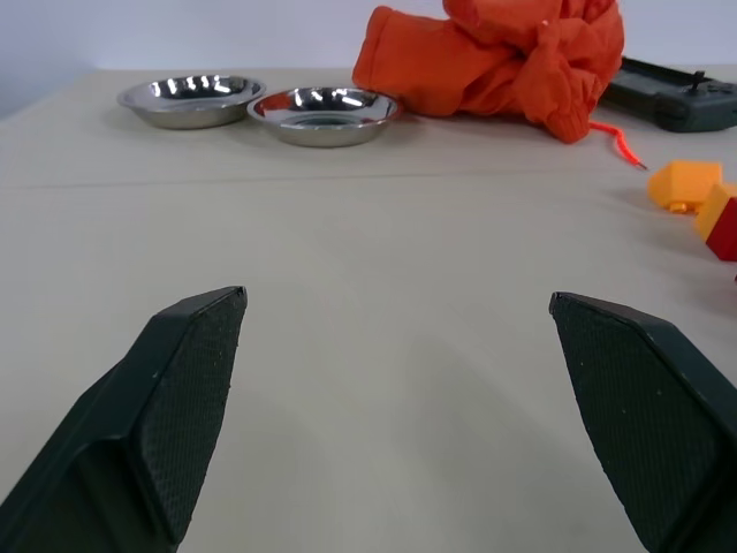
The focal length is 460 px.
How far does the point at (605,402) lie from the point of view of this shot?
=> 3.2 inches
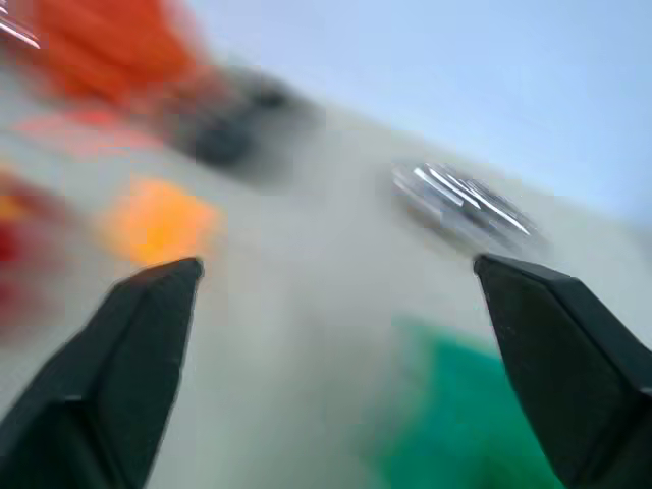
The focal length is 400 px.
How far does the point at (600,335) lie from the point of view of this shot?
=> 2.5 inches
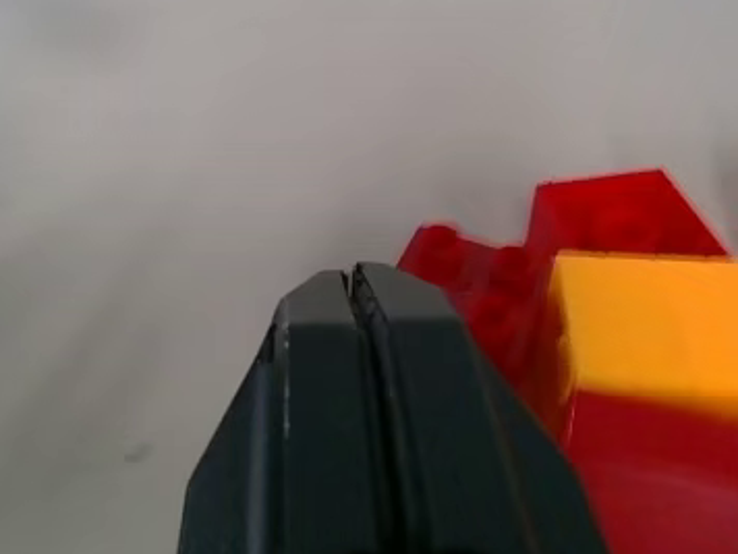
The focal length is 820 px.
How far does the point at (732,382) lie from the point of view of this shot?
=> 5.1 inches
